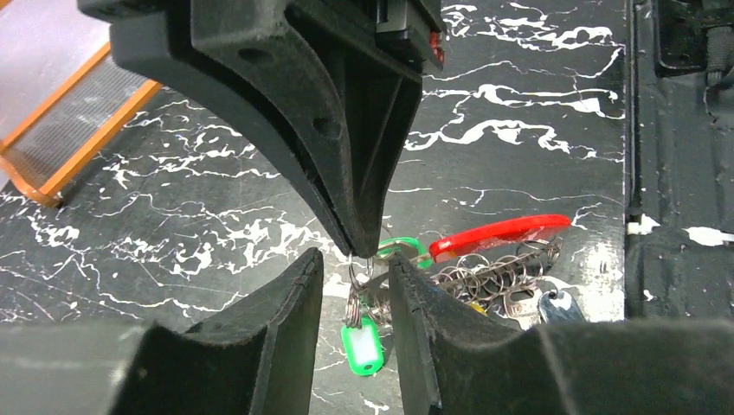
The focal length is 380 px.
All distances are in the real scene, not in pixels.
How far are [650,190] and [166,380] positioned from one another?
0.986 ft

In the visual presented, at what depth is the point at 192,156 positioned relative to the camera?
403 millimetres

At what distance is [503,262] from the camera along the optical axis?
24.9cm

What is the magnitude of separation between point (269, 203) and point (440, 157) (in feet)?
0.508

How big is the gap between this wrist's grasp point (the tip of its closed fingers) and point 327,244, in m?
0.153

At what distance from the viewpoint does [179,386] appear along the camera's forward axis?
0.128 ft

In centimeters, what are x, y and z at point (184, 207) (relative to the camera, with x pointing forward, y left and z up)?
(37.1, 17.4, 0.4)

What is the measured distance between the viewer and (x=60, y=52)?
21.74 inches

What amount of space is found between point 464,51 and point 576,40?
94 mm

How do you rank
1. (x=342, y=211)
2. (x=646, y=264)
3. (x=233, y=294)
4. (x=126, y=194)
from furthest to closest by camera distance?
(x=126, y=194)
(x=233, y=294)
(x=646, y=264)
(x=342, y=211)

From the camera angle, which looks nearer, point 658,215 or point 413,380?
point 413,380

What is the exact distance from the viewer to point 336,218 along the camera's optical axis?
0.485ft

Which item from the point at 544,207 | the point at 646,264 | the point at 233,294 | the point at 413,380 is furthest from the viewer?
the point at 233,294

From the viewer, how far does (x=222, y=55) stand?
0.263ft

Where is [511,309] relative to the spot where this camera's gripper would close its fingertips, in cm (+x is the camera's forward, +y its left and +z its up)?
(8.7, -9.9, -4.5)

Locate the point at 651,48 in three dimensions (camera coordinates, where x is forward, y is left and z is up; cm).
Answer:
(29.3, -23.1, 12.9)

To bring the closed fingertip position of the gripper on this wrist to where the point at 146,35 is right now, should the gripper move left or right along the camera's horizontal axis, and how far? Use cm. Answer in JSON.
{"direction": "left", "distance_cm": 4.5}

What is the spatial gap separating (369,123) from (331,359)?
179mm

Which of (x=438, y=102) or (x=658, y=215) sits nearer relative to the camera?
(x=658, y=215)

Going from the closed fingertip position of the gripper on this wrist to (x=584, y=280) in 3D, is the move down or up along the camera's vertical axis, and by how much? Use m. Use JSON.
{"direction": "down", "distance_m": 0.026}

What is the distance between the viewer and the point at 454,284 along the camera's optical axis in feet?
0.813

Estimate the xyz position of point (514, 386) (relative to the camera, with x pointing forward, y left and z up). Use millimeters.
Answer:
(38, -16, -18)

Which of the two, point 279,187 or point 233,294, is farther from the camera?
point 279,187

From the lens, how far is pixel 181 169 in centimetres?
39.9

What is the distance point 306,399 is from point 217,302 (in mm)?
226

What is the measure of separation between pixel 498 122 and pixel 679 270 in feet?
0.515

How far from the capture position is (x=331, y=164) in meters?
0.121
